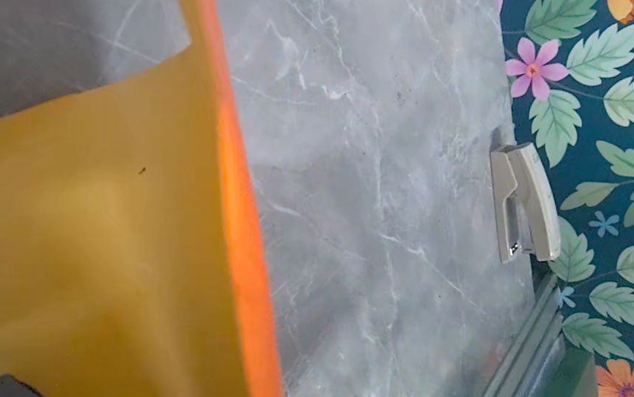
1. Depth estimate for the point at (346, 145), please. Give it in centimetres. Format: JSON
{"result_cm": 29.8}
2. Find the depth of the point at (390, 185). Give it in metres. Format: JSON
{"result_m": 0.334}
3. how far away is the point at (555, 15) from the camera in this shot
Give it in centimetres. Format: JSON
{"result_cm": 51.7}
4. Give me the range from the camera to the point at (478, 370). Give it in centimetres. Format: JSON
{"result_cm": 44.1}
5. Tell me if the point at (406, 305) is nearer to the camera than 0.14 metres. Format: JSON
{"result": false}
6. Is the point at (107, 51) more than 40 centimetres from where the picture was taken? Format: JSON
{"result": false}
